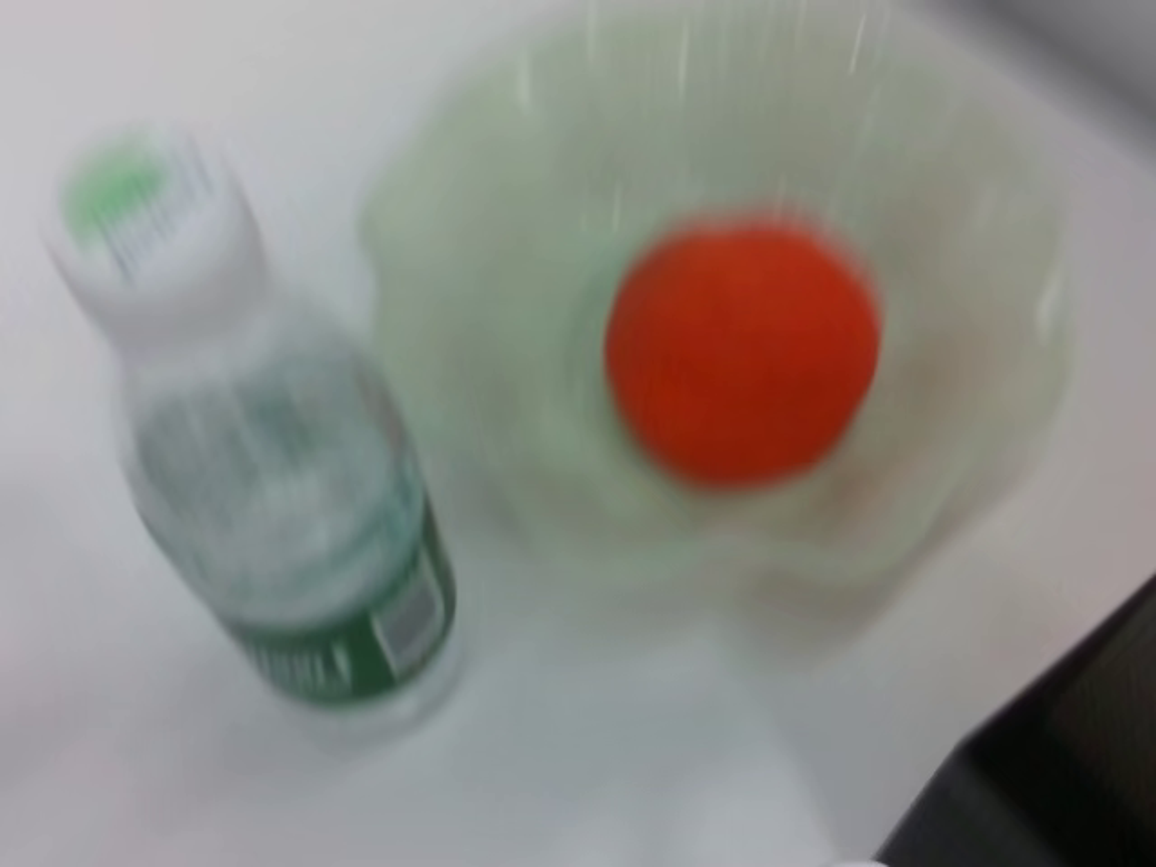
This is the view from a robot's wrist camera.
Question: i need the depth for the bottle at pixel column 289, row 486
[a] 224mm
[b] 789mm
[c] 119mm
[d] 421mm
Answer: [a] 224mm

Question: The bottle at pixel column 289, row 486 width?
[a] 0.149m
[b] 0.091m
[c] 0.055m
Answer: [c] 0.055m

